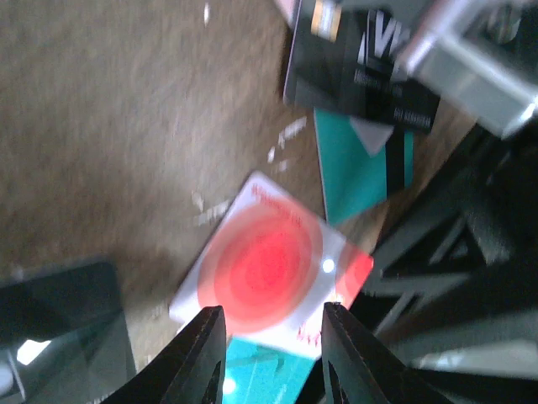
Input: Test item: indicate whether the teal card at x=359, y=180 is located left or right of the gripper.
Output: right
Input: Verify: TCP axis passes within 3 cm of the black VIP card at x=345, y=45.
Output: nope
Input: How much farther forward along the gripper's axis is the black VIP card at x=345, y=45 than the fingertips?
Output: 5.3 cm
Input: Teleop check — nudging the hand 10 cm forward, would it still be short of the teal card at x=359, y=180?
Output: nope
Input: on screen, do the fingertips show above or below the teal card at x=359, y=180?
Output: below
